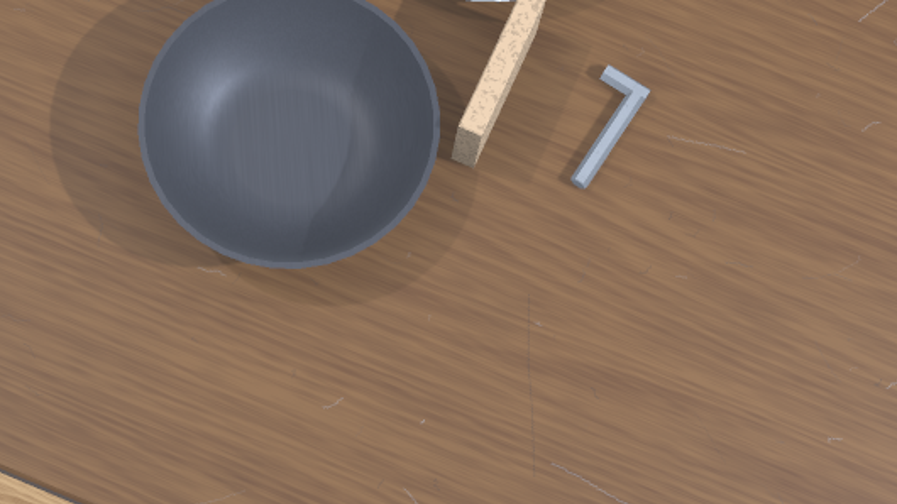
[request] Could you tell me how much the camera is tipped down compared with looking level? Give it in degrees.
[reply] 74
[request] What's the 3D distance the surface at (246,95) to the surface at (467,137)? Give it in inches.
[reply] 4.5
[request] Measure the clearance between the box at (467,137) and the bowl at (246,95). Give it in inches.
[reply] 0.3
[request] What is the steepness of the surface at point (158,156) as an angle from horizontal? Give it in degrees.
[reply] 61
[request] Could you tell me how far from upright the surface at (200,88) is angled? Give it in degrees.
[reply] 47
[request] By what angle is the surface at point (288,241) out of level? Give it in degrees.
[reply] 43
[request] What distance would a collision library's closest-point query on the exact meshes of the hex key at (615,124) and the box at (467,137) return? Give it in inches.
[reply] 1.5
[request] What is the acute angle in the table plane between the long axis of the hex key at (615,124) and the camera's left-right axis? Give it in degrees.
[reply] 57
